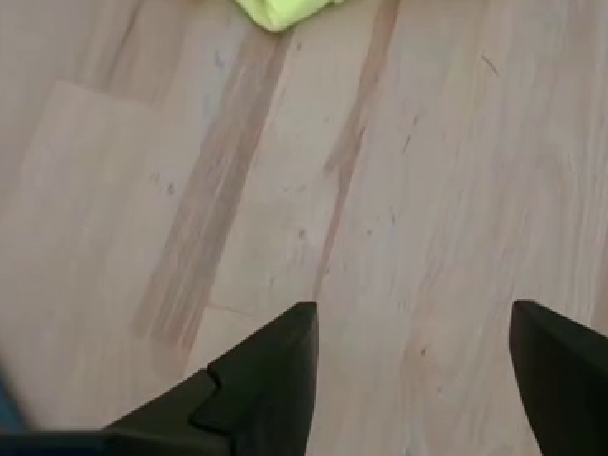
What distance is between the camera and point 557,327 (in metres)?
0.085

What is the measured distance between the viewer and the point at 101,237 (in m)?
0.245

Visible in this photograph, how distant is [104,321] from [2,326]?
0.040 m

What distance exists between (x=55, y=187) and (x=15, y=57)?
0.063 metres

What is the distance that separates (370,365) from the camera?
0.809ft

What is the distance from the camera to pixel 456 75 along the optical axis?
275 millimetres

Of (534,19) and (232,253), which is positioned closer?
(232,253)

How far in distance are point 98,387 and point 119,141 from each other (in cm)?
10.8

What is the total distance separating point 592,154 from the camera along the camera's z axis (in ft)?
0.903

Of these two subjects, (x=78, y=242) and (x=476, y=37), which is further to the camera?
(x=476, y=37)

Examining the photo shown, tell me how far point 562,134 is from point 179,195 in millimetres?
201

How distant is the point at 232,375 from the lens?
0.073m

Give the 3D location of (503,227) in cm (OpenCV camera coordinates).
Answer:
(10.2, 0.0, 26.4)

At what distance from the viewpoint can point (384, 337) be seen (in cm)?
24.9

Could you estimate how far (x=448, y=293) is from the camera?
25.5cm

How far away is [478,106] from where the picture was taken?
10.76 inches

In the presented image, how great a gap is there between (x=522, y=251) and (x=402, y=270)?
6.5 cm

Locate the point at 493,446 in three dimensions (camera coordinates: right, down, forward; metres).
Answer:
(0.090, 0.104, 0.245)

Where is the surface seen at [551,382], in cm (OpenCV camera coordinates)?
(4.0, 2.5, 8.3)

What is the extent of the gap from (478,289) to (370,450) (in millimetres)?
91
